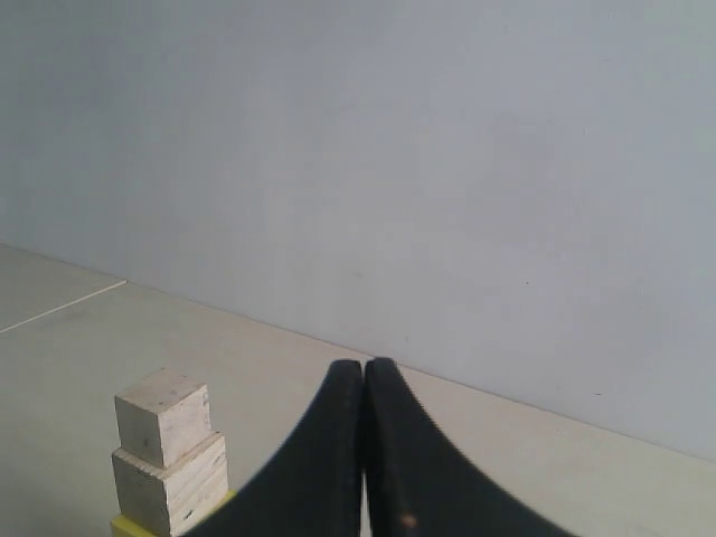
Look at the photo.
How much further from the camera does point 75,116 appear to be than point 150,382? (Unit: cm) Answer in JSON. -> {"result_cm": 67.7}
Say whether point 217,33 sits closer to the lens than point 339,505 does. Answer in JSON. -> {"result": false}
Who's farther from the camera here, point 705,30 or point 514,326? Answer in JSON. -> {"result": "point 514,326"}
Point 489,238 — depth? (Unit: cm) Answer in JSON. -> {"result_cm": 68.4}
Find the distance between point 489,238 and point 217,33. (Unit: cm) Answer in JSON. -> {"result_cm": 48.8}
